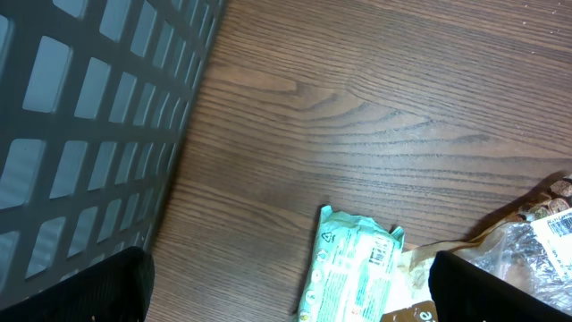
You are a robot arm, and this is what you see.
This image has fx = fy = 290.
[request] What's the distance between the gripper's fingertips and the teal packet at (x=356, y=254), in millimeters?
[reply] 180
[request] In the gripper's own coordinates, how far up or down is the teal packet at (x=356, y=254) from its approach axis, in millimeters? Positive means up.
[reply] -115
